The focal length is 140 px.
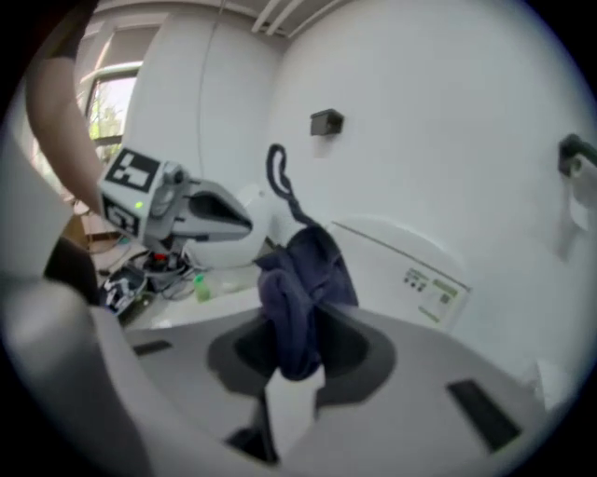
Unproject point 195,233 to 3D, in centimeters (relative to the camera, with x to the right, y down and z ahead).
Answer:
(-12.8, -0.3, 14.9)

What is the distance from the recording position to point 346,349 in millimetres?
66

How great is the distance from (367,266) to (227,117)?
1.748 m

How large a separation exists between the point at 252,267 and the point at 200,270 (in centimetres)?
40.2

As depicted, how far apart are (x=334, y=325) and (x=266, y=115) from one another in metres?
1.851

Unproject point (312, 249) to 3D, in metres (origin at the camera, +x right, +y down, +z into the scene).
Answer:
(0.009, 0.010, 0.106)

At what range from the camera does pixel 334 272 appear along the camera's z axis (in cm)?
10.9

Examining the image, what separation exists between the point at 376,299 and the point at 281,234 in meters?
1.077

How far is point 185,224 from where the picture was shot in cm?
14.1

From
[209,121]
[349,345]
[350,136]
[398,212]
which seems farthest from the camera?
[209,121]

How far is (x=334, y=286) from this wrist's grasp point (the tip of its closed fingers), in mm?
37

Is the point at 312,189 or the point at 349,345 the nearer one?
the point at 349,345

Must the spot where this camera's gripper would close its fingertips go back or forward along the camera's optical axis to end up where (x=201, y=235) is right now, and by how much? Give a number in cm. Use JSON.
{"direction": "forward", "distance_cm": 4.9}

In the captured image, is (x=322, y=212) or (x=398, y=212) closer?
(x=398, y=212)

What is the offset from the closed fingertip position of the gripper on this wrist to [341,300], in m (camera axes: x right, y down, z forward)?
(0.042, 0.002, 0.005)

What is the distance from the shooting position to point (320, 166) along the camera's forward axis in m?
0.821

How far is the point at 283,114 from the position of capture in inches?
41.32

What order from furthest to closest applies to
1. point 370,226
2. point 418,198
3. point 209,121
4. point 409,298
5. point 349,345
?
point 209,121 > point 418,198 > point 370,226 > point 409,298 > point 349,345

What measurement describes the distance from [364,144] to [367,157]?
0.232ft

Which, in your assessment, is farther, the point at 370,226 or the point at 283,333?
the point at 370,226

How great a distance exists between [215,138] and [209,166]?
0.967 feet

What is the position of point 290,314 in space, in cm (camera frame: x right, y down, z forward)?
(-0.6, 5.0, 8.4)

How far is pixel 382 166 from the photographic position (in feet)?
1.758

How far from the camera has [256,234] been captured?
3.256 feet

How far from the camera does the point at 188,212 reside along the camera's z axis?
0.482 feet

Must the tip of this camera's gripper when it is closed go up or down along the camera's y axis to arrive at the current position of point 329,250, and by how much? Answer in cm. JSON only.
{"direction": "up", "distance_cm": 4.2}

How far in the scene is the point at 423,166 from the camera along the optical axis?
1.329 feet
